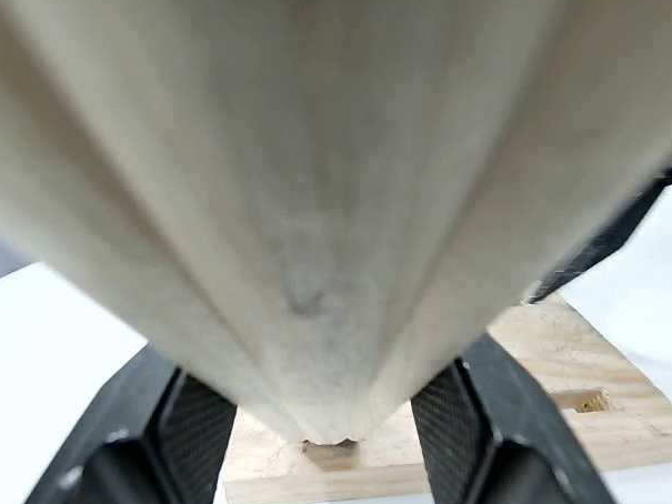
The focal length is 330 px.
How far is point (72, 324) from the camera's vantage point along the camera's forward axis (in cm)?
25.2

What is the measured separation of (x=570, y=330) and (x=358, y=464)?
0.145m

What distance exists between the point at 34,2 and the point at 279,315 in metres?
0.044

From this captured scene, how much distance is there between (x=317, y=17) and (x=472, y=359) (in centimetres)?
5.8

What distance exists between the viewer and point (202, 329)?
0.055 meters

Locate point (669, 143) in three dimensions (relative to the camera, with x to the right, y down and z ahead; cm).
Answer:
(3.8, -1.2, 3.9)

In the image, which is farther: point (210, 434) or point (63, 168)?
point (210, 434)

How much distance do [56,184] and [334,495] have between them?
152mm

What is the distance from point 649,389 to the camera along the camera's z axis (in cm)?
16.1

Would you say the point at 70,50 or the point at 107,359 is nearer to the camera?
the point at 70,50

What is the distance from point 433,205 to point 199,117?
0.028 meters

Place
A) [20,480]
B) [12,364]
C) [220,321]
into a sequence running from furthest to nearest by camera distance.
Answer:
[12,364] > [20,480] > [220,321]

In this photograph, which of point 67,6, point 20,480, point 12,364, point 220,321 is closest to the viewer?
point 67,6

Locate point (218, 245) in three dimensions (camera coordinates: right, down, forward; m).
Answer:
(-0.015, -0.001, 0.044)

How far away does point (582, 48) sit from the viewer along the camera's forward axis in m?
0.034

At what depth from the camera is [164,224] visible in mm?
42

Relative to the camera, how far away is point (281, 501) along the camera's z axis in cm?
13.5

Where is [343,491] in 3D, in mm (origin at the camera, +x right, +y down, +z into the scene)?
(3, 100, 136)

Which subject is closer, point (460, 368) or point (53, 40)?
point (53, 40)

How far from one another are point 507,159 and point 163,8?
3.7 cm

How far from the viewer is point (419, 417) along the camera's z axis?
0.077 m

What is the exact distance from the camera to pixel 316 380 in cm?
6.6

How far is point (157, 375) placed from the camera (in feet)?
0.194
